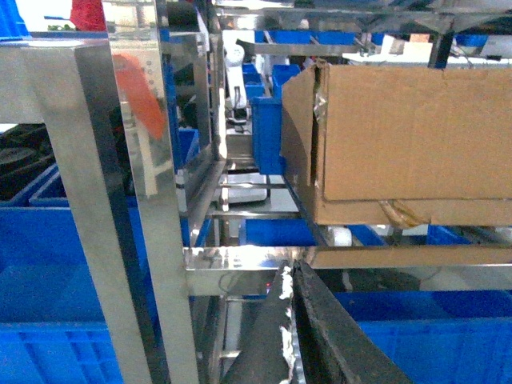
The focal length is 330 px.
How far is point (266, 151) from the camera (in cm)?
82.2
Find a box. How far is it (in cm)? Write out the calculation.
Location: (406, 146)
Edge pixels: (395, 225), (400, 68)
Span in pixels = sqrt((400 - 395)^2 + (225 - 68)^2) = 157 px
Real span ≈ 18.0 cm
Distance = focal length * real span / span in pixels = 330 * 18.0 / 157 = 37.8 cm
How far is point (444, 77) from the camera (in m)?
0.346
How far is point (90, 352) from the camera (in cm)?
47.1
